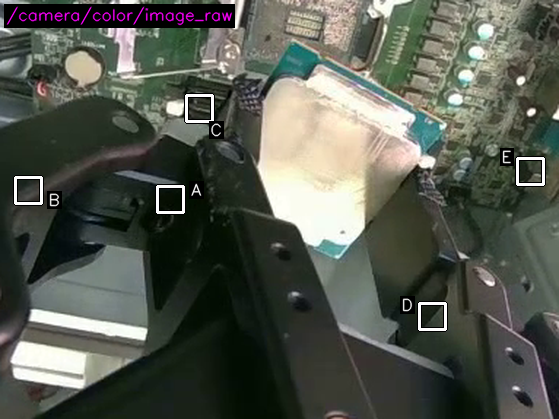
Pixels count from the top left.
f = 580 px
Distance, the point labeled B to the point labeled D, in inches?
3.1

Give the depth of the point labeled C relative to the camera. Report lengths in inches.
13.1

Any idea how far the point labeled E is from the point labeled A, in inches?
11.0

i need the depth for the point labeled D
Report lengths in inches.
4.6

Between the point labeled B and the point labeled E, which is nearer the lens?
point labeled B

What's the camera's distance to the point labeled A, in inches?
4.2

